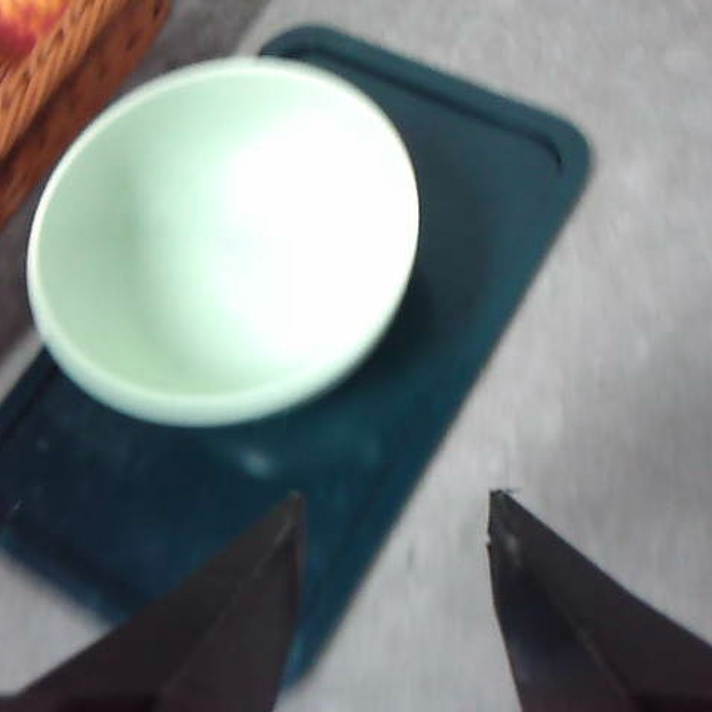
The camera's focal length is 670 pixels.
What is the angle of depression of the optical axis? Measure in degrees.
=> 70
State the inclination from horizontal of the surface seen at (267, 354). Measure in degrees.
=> 13
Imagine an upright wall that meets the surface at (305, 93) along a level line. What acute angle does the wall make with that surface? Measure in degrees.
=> 30
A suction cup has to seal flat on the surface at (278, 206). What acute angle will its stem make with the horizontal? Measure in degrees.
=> 50
